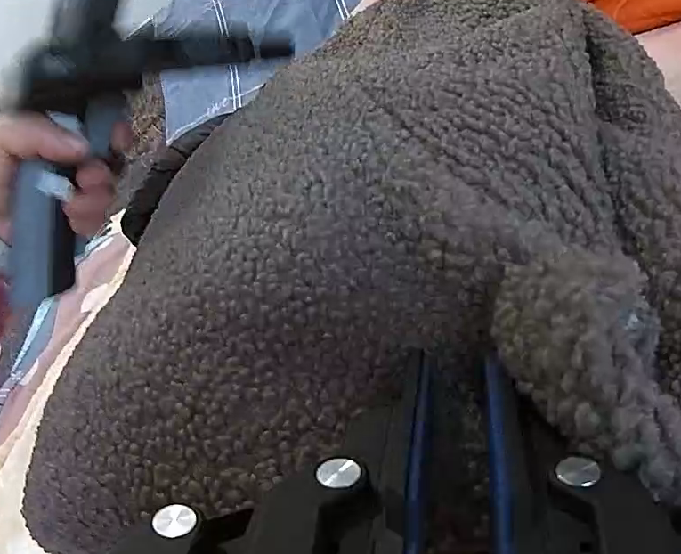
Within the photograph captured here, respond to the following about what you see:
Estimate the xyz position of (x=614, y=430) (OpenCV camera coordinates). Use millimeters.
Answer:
(45, 27, 83)

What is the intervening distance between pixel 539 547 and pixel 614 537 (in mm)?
11

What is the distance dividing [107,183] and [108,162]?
0.011 m

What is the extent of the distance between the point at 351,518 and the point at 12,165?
0.299 m

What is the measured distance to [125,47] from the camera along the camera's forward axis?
0.820 feet

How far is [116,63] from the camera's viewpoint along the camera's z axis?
0.815 ft

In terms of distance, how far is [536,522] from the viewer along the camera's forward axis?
0.234 ft

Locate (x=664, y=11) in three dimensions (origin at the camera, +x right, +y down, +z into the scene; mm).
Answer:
(222, -190, 305)

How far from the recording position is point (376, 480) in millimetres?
83

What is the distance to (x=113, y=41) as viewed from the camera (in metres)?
0.249

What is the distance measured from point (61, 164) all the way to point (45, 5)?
6.070ft

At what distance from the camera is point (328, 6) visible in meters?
1.142

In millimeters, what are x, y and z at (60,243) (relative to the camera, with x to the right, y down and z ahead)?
(-160, -15, 280)

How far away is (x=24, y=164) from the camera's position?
0.910 ft

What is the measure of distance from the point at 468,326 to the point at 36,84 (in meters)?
0.254

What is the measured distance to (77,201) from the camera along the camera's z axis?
276 mm

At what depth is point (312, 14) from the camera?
3.824 feet
